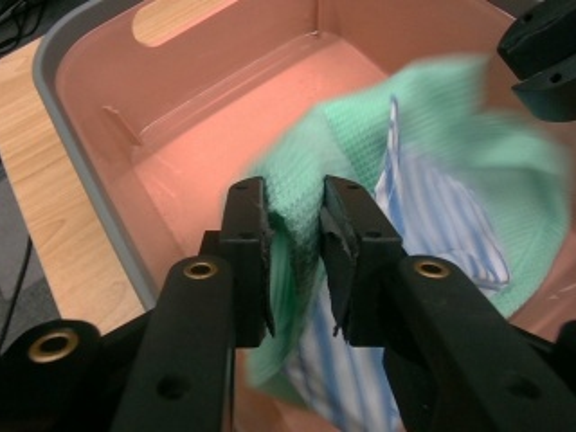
Camera-to-surface at 108,20 range? Answer: That's 20.3 cm.
Which would the camera see as farther away: the surface at 177,58 or the surface at 533,225? Answer: It would be the surface at 177,58.
What's the distance to the surface at 139,279 from the camera position? Answer: Depth: 12.8 cm.
